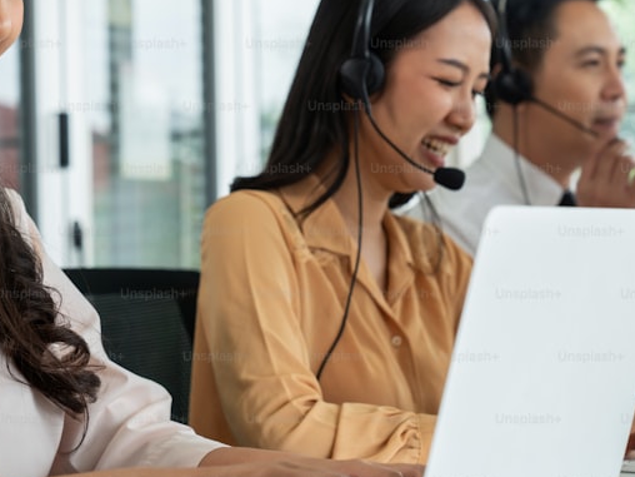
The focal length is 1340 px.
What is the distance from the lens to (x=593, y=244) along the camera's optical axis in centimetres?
98

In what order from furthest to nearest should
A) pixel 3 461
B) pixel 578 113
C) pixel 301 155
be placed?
pixel 578 113 > pixel 301 155 > pixel 3 461

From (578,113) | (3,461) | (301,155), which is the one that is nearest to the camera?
(3,461)

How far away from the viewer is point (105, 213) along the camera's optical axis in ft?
11.9

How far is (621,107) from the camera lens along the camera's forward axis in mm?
2910

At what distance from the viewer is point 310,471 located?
3.42 ft

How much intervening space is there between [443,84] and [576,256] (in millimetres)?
1150

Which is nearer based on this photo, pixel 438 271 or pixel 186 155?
pixel 438 271

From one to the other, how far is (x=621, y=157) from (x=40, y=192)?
1.45 metres

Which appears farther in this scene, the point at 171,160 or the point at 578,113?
the point at 171,160

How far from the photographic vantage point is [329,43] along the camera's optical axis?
2068mm

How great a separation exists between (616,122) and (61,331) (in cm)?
175

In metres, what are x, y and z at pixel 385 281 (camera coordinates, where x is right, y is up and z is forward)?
(0.10, -0.06, 2.08)

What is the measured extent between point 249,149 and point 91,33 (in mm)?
849

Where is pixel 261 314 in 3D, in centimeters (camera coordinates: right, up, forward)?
(-7, -10, 177)

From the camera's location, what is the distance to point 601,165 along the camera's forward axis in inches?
108

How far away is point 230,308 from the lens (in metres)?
1.79

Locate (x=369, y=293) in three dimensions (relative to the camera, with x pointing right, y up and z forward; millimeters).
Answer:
(76, -81, 2000)

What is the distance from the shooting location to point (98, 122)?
3562 mm

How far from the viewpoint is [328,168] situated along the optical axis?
2.05m

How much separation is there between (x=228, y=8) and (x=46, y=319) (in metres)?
2.79

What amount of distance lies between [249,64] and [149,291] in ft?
7.56

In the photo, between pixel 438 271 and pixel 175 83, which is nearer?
pixel 438 271
